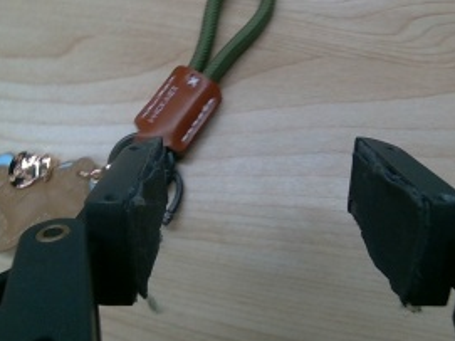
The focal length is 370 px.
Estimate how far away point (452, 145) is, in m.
0.143
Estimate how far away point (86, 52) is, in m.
0.172
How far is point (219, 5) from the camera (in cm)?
16.7
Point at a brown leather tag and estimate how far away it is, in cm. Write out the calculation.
Location: (173, 115)
Edges: (155, 94), (200, 129)
Span in pixels = sqrt((200 - 155)**2 + (129 - 94)**2) = 57 px
Real span ~ 2.4 cm
Distance = focal length * real span / span in pixels = 370 * 2.4 / 57 = 15.6 cm
